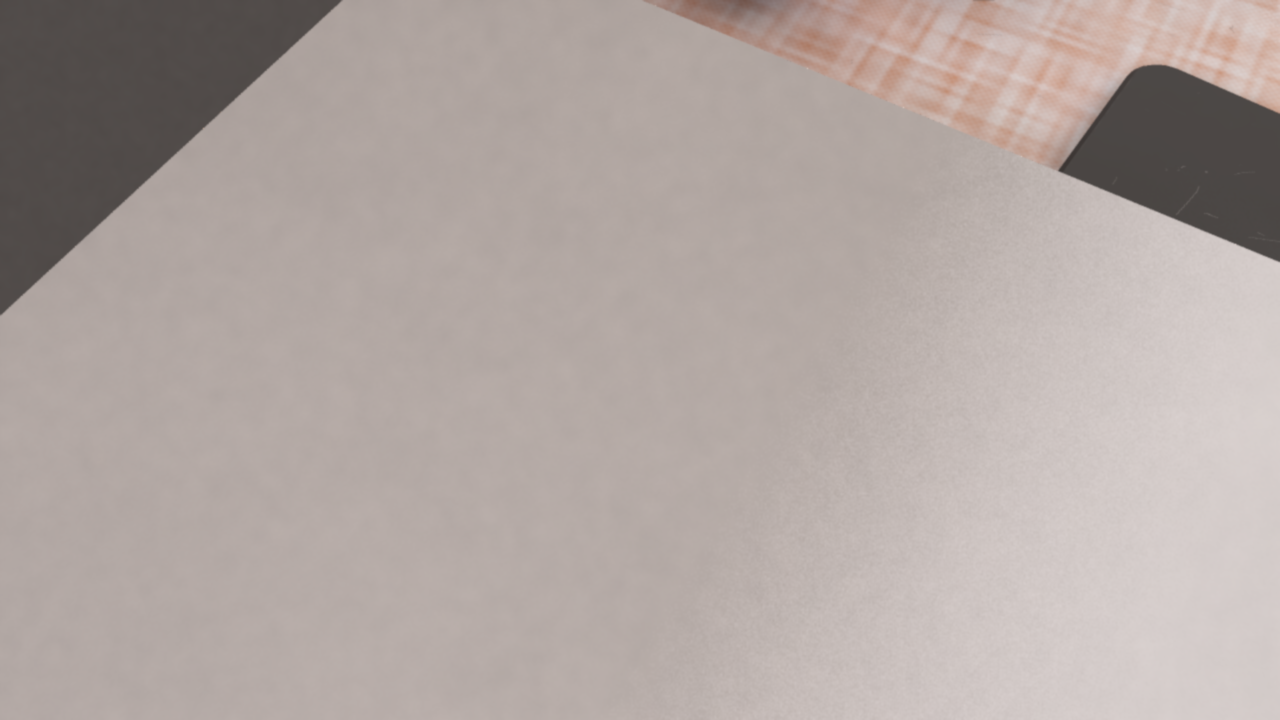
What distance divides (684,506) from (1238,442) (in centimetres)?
10.3

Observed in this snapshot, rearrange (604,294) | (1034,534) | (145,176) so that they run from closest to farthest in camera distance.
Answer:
(1034,534)
(604,294)
(145,176)

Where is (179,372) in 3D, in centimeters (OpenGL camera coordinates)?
(-8.9, -0.2, -23.3)

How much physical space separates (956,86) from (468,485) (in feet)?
0.643

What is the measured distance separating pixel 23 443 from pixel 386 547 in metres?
0.074

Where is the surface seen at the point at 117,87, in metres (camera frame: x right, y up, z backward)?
(-0.230, 0.120, -0.530)

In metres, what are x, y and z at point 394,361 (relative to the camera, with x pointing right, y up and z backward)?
(-0.048, 0.000, -0.234)

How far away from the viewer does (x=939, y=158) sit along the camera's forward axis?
260 mm

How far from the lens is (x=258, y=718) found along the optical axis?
0.197 metres

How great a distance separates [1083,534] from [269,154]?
18.3 centimetres

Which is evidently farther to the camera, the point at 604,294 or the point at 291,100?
the point at 291,100

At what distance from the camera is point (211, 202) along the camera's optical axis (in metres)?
0.256

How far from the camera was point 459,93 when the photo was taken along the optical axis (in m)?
0.272

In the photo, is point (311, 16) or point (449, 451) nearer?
point (449, 451)

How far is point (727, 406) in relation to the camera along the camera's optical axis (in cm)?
22.7

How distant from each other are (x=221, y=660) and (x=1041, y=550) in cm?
14.2

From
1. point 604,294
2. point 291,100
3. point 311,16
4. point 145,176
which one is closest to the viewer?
point 604,294

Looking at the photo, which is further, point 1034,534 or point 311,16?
point 311,16

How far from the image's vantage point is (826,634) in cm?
20.3

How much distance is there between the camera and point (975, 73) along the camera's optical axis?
34.1 centimetres

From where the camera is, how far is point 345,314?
0.788ft

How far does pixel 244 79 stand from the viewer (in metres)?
0.601
